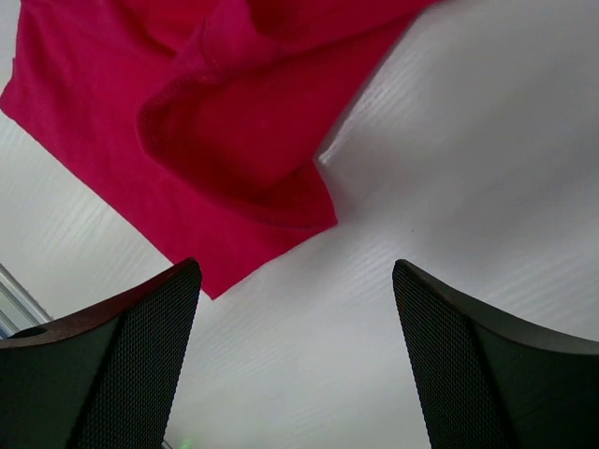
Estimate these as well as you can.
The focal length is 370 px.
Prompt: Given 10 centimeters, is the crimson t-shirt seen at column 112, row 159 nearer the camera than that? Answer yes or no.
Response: no

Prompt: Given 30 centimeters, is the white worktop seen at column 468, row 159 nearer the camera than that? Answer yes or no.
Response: yes

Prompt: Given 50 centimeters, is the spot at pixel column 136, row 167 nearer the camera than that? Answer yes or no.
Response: yes

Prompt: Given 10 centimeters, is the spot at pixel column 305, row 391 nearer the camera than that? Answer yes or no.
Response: no

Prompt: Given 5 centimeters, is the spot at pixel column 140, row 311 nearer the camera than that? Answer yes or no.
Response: no

